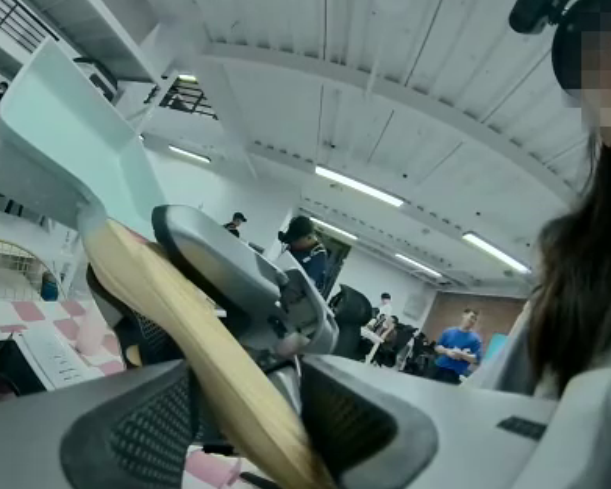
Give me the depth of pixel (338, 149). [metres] 3.227 metres.
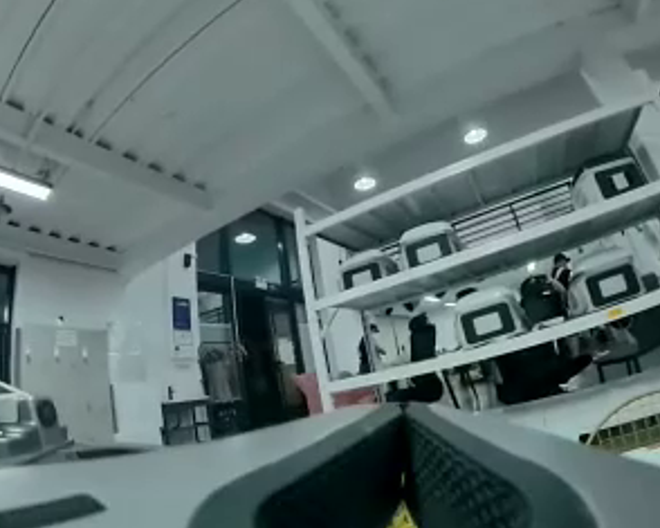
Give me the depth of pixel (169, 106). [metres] 2.201 metres.
